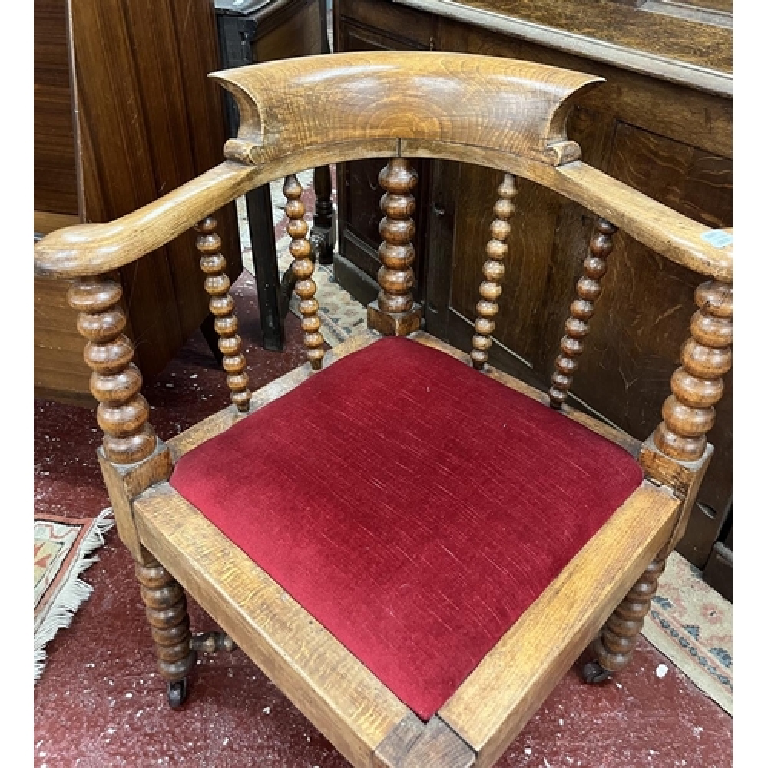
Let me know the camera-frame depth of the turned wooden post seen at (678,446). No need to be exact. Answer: 1.4 m
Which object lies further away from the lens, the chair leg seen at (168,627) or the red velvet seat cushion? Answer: The chair leg
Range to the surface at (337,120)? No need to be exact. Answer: 1.5 m
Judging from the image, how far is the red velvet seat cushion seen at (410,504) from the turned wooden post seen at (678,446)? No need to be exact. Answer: 0.3 m
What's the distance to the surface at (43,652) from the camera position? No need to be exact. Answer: 1.8 m
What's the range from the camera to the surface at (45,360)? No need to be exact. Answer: 1.9 m
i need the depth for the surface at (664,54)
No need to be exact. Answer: 1.6 m
